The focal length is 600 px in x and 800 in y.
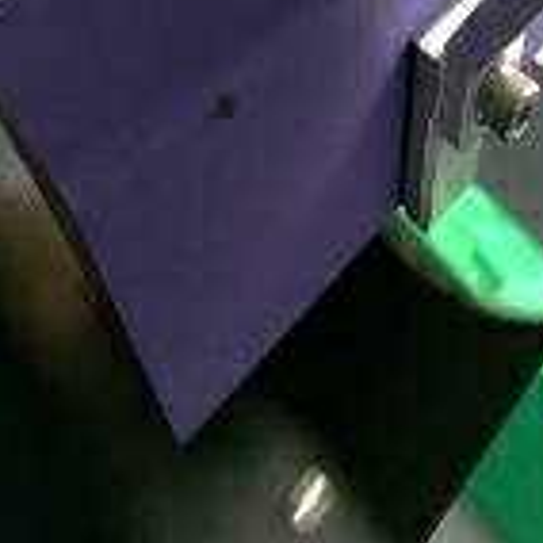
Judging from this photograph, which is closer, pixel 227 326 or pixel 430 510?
pixel 227 326

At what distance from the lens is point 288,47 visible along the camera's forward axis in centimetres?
9.0

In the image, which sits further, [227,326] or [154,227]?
[227,326]

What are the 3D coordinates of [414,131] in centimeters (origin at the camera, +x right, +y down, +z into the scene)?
(3.0, -2.2, 12.2)

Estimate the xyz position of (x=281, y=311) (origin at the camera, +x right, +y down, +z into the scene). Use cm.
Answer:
(0.2, 0.6, 12.2)

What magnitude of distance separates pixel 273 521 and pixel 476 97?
0.085 metres

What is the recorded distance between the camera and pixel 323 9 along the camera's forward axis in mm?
92

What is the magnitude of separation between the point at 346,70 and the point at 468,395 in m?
0.075

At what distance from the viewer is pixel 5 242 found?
0.522ft

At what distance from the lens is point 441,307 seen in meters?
0.149

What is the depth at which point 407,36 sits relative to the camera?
0.358 feet

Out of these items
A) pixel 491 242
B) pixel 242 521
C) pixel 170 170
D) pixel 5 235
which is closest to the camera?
pixel 170 170

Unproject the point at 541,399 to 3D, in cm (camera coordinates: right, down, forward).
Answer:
(9.4, 3.4, 20.0)

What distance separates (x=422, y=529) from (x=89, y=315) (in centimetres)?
9.4

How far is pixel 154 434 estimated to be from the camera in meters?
0.139

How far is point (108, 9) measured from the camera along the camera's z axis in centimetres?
9.4

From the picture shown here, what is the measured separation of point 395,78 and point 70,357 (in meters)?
0.087

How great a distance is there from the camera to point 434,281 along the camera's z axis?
0.494 feet

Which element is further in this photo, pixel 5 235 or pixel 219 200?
pixel 5 235

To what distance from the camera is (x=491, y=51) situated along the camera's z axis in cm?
10.8

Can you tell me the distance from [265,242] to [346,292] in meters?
0.061

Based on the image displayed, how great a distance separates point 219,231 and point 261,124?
15 mm

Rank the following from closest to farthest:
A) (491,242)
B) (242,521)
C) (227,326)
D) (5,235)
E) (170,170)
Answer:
(170,170)
(227,326)
(242,521)
(5,235)
(491,242)
